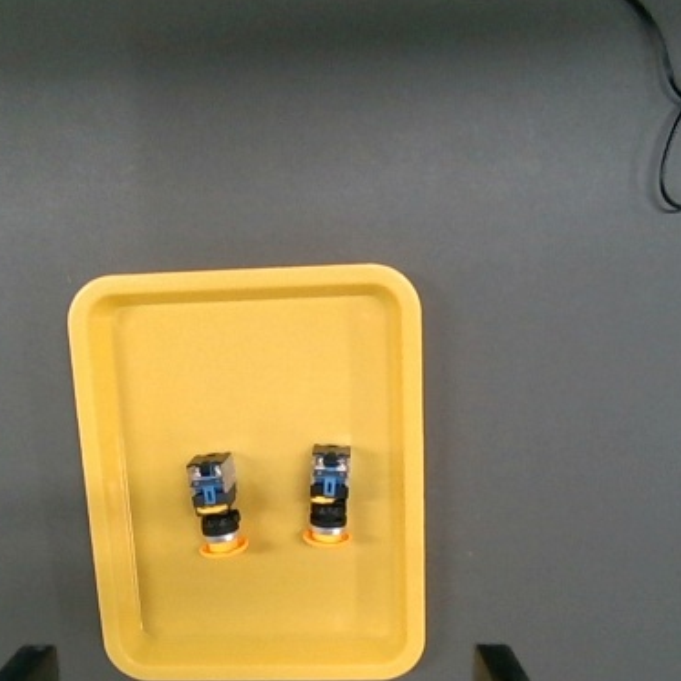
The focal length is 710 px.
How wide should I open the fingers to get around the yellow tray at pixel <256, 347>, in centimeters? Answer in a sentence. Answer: The yellow tray at pixel <256, 347> is roughly 26.4cm across.
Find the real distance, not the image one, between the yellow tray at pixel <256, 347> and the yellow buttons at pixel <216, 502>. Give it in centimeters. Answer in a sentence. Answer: A string stretched from the yellow tray at pixel <256, 347> to the yellow buttons at pixel <216, 502> would measure 12.5cm.
